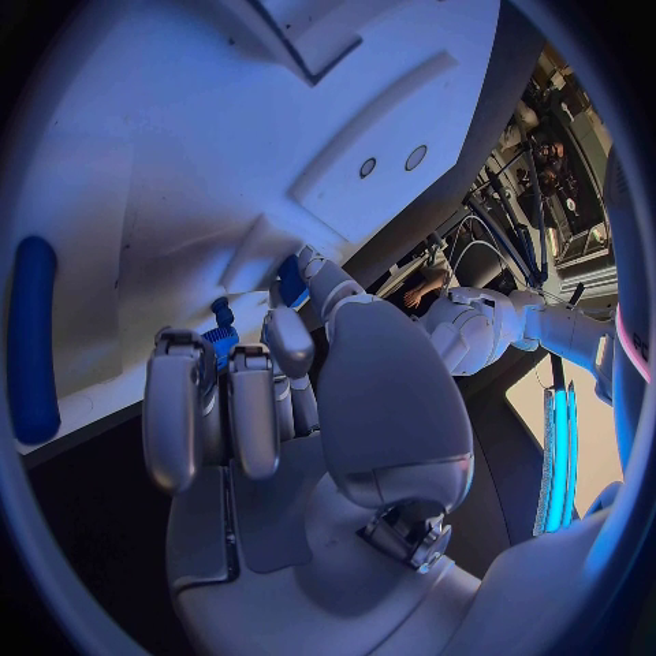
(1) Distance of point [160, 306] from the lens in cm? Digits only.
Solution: 8.4
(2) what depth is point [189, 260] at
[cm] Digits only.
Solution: 7.7
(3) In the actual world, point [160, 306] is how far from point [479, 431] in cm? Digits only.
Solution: 263.2
